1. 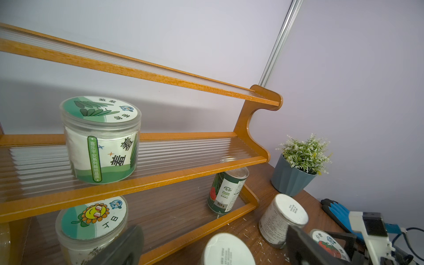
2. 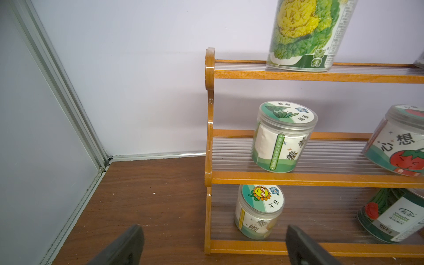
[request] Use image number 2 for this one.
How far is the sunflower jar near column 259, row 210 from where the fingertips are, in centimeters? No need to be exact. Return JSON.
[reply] {"estimate_cm": 18}
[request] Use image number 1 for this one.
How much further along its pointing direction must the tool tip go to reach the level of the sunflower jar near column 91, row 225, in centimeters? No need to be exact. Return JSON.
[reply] {"estimate_cm": 7}
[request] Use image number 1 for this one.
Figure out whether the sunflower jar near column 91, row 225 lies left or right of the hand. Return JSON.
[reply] {"estimate": "left"}
